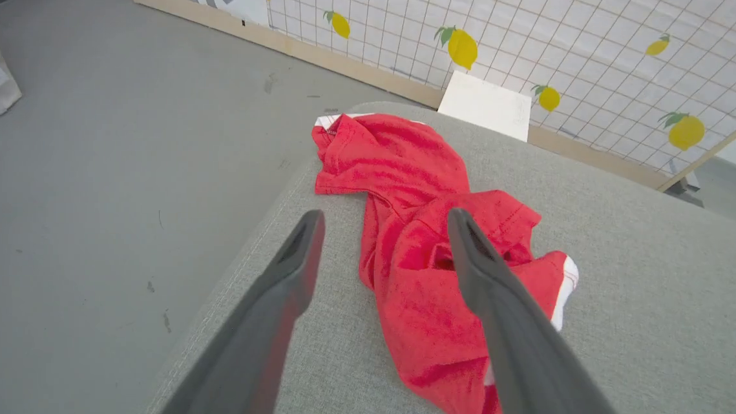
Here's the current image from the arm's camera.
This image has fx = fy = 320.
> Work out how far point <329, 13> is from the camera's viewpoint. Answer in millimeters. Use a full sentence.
The distance between the lens and point <329, 13> is 874 mm.
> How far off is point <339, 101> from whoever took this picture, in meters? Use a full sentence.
Point <339, 101> appears at a camera distance of 0.959 m.
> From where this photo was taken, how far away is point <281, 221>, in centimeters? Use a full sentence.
From where the picture was taken, point <281, 221> is about 31.3 cm away.
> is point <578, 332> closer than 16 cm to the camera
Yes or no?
No.
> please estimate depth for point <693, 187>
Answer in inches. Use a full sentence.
Point <693, 187> sits 33.5 in from the camera.
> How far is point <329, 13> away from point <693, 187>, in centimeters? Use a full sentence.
A straight line from point <329, 13> to point <693, 187> would be 113.7 cm long.
